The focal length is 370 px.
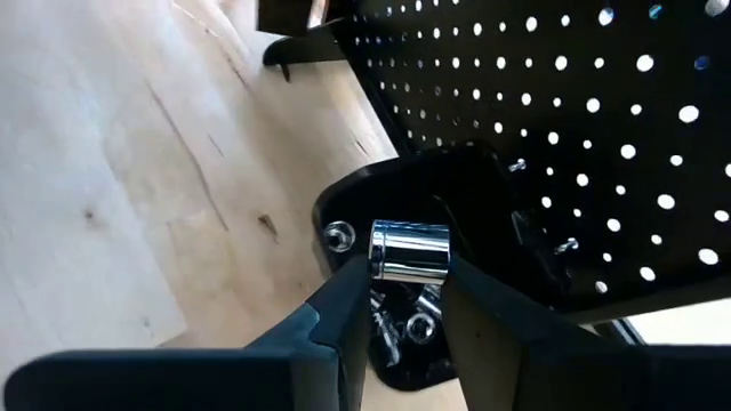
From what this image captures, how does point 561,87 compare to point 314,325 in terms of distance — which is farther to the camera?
point 561,87

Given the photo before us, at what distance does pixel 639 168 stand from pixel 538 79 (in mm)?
64

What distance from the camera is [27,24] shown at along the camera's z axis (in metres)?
0.256

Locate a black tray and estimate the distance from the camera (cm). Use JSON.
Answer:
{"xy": [393, 206], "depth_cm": 20.5}

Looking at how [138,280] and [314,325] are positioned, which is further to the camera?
[138,280]

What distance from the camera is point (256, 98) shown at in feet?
0.985

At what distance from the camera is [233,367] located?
3.5 cm

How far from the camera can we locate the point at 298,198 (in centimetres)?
27.5

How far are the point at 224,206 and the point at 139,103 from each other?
0.323 ft

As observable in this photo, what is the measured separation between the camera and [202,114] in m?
0.276

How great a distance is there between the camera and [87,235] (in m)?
0.214

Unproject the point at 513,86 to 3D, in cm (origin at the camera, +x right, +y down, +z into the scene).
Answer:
(7.7, -6.6, 20.0)

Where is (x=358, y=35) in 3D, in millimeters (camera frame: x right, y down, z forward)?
(-13, -149, 321)

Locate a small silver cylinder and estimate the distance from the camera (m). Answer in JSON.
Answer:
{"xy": [408, 251], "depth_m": 0.100}

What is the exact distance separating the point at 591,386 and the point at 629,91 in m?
0.155

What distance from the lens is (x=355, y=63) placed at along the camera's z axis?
326mm

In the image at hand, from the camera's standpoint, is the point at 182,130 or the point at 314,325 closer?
the point at 314,325

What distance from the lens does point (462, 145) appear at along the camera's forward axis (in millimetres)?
209

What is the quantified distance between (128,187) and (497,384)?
0.813 ft
